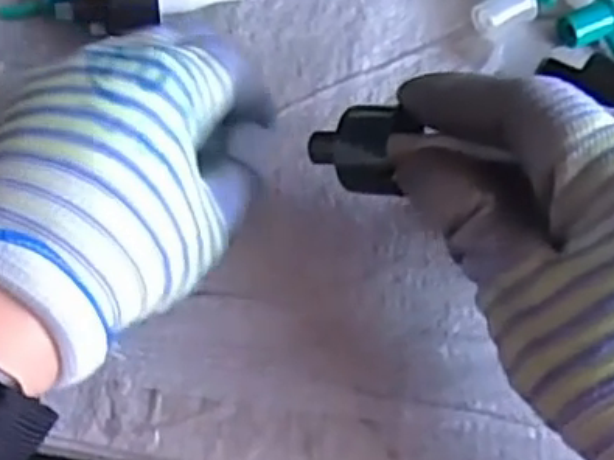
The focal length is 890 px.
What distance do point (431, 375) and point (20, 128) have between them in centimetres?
17.8

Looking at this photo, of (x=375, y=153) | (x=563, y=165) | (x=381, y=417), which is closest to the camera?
(x=563, y=165)

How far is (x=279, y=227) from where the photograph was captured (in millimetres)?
350

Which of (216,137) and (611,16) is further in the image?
(611,16)

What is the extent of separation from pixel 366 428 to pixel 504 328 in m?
0.089

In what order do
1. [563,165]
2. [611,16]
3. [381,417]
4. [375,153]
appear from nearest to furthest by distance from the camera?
[563,165], [375,153], [381,417], [611,16]

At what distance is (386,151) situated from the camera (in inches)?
11.86

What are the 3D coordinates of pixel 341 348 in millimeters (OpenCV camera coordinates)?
(12, 44, 342)

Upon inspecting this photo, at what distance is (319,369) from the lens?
0.339 meters

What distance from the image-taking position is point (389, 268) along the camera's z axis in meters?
0.354

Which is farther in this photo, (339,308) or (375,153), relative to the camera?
(339,308)

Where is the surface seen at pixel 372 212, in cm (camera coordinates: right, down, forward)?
(2.4, -0.7, 35.8)

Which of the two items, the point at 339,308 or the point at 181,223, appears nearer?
the point at 181,223

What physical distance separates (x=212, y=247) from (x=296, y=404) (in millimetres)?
80

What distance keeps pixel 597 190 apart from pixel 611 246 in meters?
0.015

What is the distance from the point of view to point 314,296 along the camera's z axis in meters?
0.345

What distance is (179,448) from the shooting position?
0.325m

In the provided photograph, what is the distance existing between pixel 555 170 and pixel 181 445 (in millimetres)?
162

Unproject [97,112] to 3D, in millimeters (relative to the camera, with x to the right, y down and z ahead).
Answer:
(-63, -35, 260)

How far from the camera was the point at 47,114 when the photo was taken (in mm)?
261

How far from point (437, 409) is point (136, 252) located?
5.55 inches

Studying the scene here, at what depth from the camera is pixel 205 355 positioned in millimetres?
335

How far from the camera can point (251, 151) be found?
1.148ft
